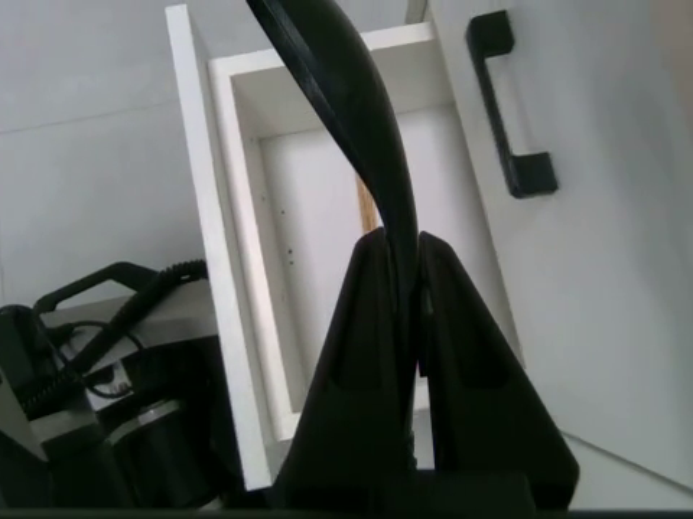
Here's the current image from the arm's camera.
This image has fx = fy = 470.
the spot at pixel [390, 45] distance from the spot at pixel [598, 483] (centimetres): 38.0
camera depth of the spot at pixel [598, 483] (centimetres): 26.9
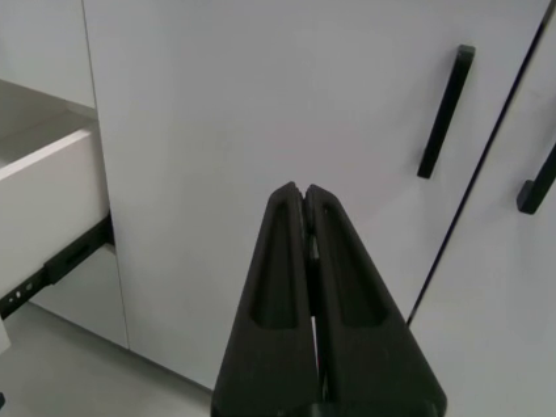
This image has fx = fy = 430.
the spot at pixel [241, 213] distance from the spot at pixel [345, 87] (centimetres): 19.0
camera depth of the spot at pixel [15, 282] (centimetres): 47.5
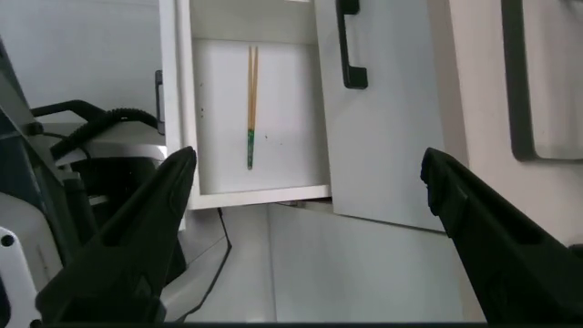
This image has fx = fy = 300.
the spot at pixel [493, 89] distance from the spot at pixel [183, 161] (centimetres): 18.0
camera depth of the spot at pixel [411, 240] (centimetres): 26.0
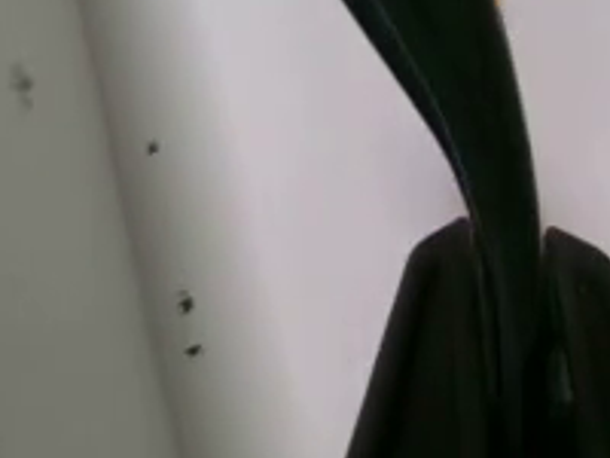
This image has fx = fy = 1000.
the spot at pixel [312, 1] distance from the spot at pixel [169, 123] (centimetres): 5.3
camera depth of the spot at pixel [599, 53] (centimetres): 26.0
